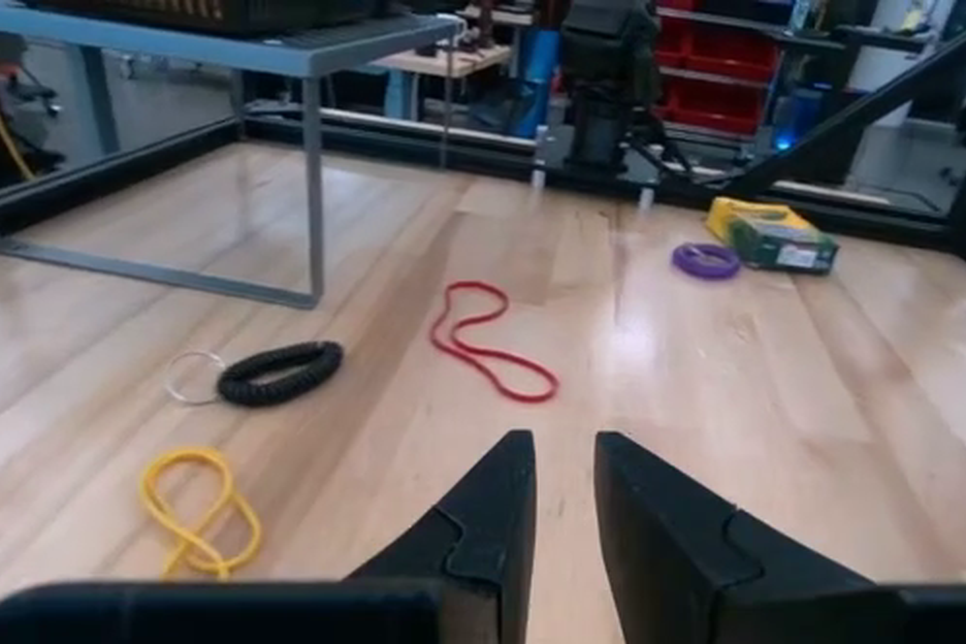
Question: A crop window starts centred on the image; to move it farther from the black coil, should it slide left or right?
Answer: Right

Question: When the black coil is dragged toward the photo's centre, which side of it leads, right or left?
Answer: Right

